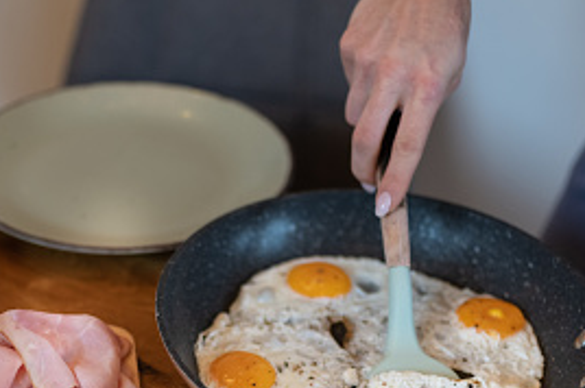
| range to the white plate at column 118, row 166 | 113 centimetres |
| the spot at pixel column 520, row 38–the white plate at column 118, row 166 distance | 56 centimetres |
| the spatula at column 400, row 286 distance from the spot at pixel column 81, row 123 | 38 centimetres |
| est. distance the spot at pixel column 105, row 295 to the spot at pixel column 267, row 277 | 12 centimetres |
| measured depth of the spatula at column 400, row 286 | 93 centimetres |
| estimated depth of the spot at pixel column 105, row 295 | 102 centimetres |
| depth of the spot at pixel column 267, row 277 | 99 centimetres |
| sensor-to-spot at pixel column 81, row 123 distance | 118 centimetres |
